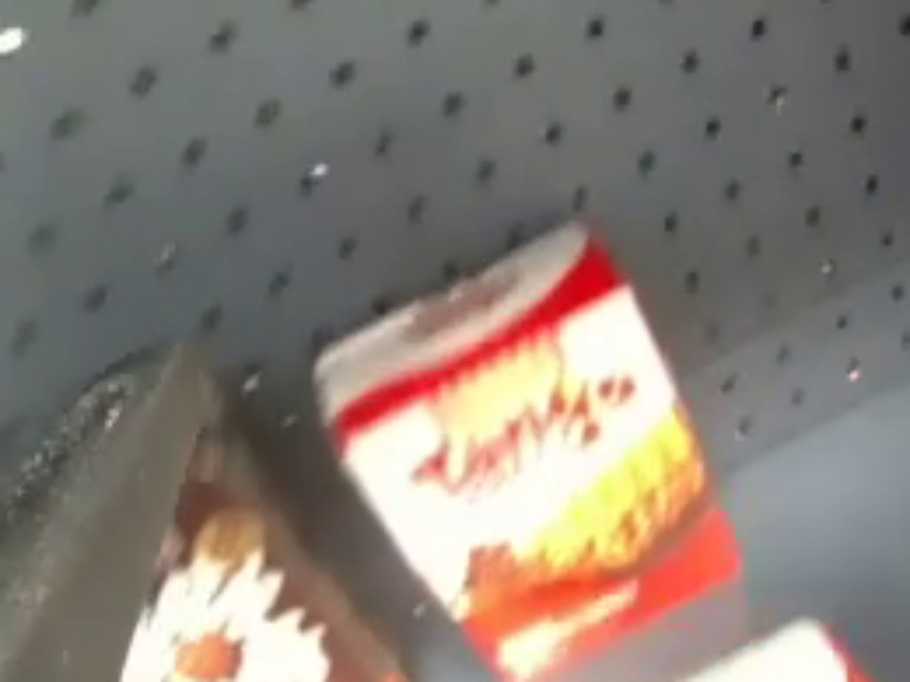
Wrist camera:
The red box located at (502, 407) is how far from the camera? 34.9 cm
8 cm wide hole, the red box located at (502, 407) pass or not no
